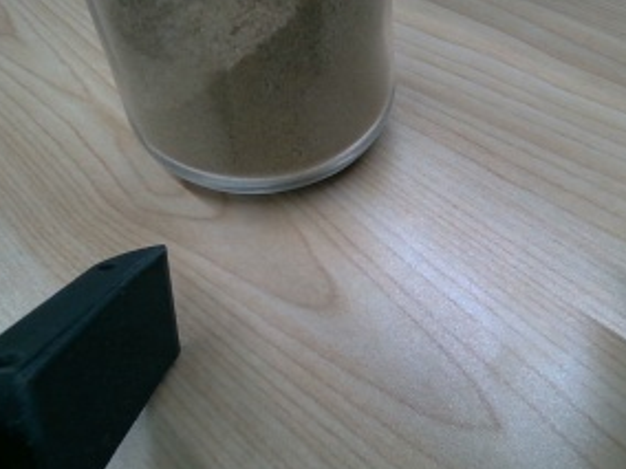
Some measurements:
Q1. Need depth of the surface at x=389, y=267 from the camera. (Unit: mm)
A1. 133 mm

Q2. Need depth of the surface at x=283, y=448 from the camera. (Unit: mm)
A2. 108 mm

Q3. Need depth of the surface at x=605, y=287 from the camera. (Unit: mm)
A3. 123 mm

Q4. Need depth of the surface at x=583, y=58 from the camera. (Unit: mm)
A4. 178 mm

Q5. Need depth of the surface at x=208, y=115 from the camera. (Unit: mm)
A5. 125 mm

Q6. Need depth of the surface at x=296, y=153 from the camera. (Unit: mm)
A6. 135 mm

